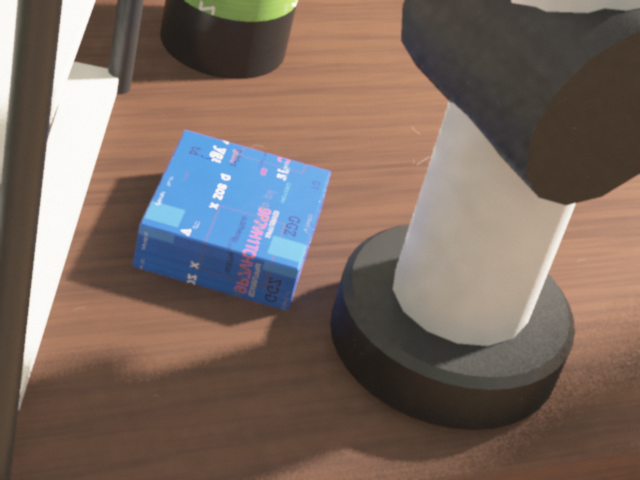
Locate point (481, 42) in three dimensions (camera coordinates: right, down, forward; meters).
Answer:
(0.064, -0.078, 0.600)

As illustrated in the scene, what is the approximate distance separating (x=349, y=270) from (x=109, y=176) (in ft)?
0.49

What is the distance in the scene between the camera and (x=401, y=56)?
3.063 feet

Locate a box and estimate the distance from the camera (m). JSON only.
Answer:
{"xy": [232, 220], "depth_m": 0.736}

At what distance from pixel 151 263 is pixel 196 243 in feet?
0.09

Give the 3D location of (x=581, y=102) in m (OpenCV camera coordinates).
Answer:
(0.101, -0.053, 0.582)

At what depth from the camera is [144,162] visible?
2.633 ft

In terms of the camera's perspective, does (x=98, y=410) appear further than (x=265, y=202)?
No

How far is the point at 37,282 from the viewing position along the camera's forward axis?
0.70m

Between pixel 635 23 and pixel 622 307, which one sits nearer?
pixel 635 23

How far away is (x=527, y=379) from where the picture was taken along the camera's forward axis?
2.253ft

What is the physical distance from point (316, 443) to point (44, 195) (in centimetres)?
19.1

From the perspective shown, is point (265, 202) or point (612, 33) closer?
point (612, 33)

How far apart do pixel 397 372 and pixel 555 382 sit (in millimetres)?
82

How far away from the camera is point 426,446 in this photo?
688 millimetres

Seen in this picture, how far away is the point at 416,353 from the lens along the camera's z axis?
26.82 inches

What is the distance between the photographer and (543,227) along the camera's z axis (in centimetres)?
65.3

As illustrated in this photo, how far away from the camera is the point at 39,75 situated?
473mm
